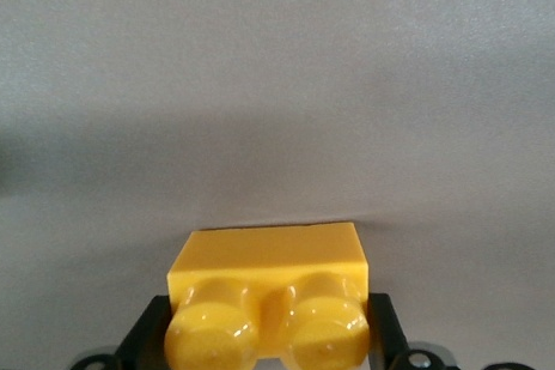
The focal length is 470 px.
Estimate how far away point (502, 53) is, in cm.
17.3
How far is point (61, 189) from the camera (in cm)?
17.3
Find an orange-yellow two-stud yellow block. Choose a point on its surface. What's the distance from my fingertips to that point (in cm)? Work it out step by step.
Where the fingertips would meet: at (272, 314), depth: about 16.4 cm
Orange-yellow two-stud yellow block: at (280, 292), depth: about 14.5 cm
Forward = object depth - fingertip depth = 14.5 - 16.4 = -1.9 cm
Right of the fingertips: about 0.4 cm
Down from the fingertips: about -1.4 cm
Distance = sqrt(forward^2 + right^2 + down^2) = sqrt((-1.9)^2 + 0.4^2 + (-1.4)^2) = 2.4 cm
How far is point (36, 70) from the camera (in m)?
0.167
